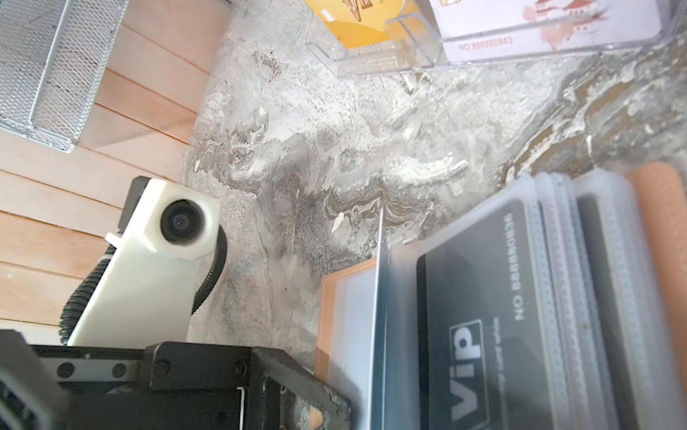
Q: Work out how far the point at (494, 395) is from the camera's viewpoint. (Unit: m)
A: 0.092 m
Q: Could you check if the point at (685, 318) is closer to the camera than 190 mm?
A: yes
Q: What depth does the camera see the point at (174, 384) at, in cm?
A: 17.3 cm
